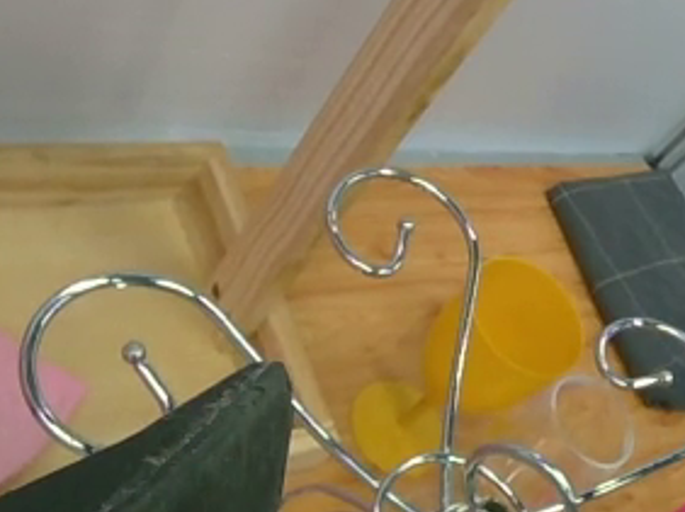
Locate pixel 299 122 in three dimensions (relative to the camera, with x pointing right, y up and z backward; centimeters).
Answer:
(-3.2, 10.8, -79.2)

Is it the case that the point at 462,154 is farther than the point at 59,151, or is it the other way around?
the point at 462,154

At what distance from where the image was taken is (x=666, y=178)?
3.208 feet

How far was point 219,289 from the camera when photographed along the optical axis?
657 millimetres

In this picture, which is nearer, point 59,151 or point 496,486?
point 496,486

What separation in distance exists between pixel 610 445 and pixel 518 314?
0.693ft

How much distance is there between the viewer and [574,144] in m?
0.98

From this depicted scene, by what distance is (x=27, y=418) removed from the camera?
0.56 m

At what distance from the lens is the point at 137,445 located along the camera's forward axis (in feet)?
0.37

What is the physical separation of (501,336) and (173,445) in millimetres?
525

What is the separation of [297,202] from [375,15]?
216mm

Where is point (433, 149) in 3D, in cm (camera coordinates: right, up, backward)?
(8.6, 9.9, -88.6)

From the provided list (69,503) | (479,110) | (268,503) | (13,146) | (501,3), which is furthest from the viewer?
(479,110)

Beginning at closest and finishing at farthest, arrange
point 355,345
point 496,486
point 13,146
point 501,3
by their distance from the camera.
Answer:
1. point 496,486
2. point 501,3
3. point 13,146
4. point 355,345

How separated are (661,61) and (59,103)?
553 mm

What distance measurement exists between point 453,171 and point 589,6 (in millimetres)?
193

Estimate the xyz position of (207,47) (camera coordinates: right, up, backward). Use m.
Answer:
(-0.091, 0.144, -0.681)

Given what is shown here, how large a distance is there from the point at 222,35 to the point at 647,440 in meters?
0.47

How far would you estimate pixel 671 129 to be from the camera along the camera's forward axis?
103.1cm

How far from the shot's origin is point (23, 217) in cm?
64.7

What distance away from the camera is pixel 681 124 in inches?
40.28

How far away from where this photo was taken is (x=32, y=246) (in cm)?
63.9

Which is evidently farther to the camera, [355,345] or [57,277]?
[355,345]
